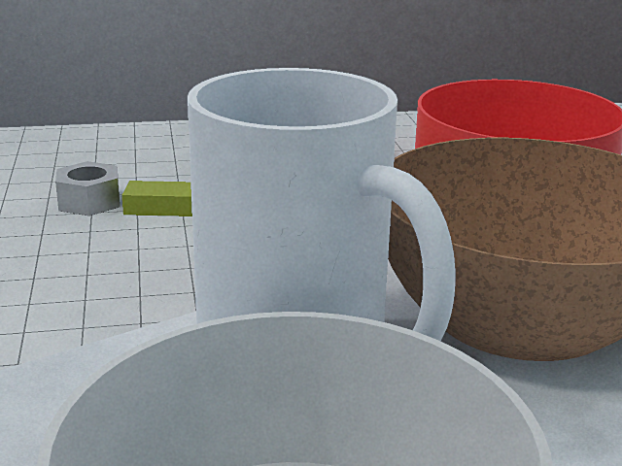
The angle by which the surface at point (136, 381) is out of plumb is 5 deg.
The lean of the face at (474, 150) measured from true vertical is 3 deg.
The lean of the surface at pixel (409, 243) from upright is 4 deg.
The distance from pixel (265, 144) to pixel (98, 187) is 21.9 centimetres.
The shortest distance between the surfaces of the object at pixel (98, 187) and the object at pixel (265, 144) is 13.9 centimetres.
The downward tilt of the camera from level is 25 deg.
